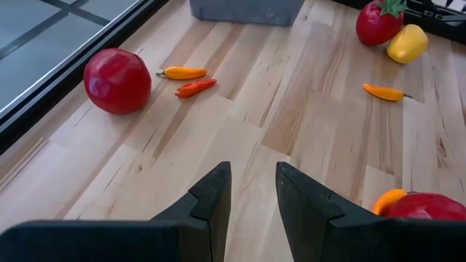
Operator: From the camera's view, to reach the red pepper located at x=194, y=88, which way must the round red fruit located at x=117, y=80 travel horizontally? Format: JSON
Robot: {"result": "right"}
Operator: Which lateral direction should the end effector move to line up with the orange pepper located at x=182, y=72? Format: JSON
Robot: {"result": "left"}
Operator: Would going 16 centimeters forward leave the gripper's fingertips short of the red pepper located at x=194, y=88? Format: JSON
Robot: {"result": true}
